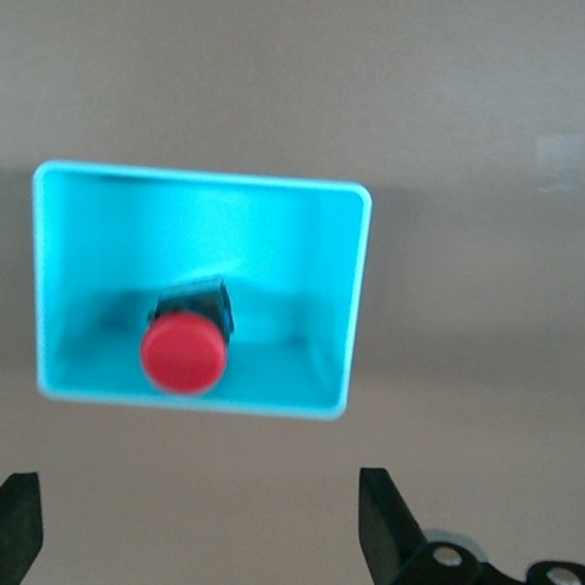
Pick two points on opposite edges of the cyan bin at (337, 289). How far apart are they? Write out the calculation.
Real size ≈ 14.1 cm
Edge pixels: (35, 278), (358, 303)
Size in the image = √((358 − 35)² + (303 − 278)²) = 324 px
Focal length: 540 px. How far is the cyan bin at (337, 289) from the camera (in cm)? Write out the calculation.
Depth = focal length × real size / size in the image = 540 × 14.1 / 324 = 23.5 cm
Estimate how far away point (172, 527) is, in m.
0.343
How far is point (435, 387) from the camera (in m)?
0.318
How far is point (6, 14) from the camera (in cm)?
27.4
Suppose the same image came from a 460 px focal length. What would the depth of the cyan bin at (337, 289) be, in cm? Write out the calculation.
Depth = focal length × real size / size in the image = 460 × 14.1 / 324 = 20.0 cm
